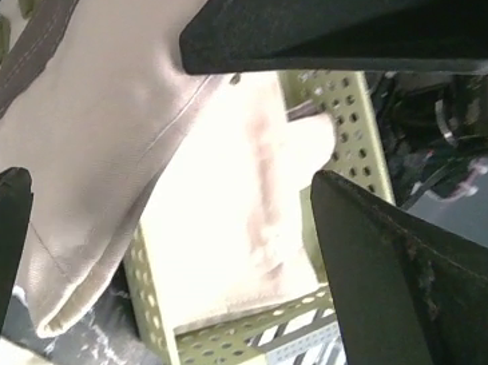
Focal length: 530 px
Scanning this image right to left, as in Arabic, would you reach the held glove located at <96, 58> before or after the centre?
after
Could the gripper sweep through the whole right half of the photo and hit the held glove located at <96, 58>?
no
